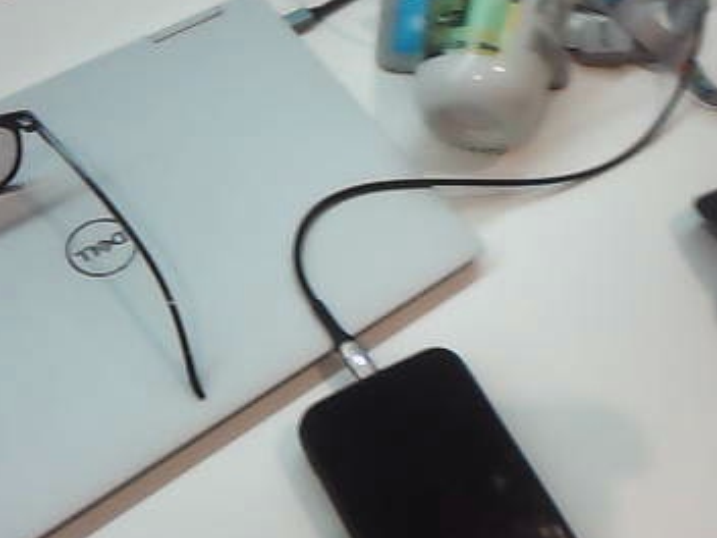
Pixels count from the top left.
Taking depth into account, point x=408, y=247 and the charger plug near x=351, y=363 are 7 centimeters apart.
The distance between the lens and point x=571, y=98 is 52 centimeters.
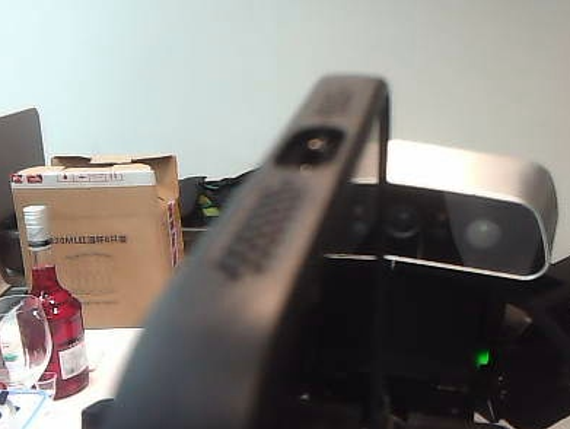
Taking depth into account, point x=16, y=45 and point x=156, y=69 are 34 centimeters apart.
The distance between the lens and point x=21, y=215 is 116 centimeters.
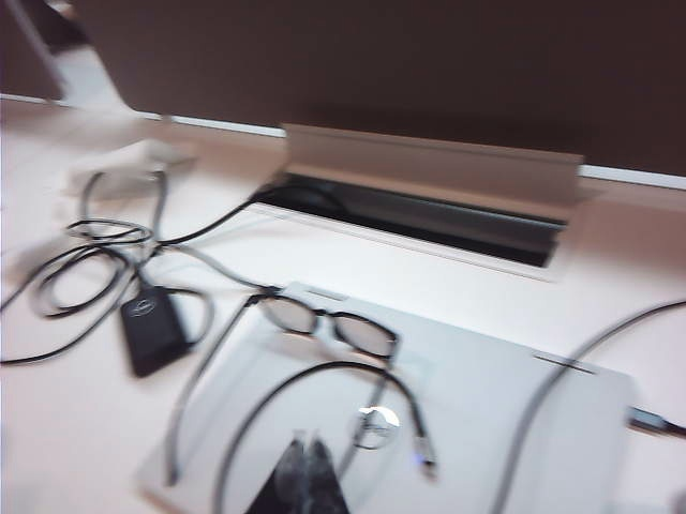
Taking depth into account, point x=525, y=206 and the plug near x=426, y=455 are 30 centimeters apart.
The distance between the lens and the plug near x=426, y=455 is 33 centimeters.
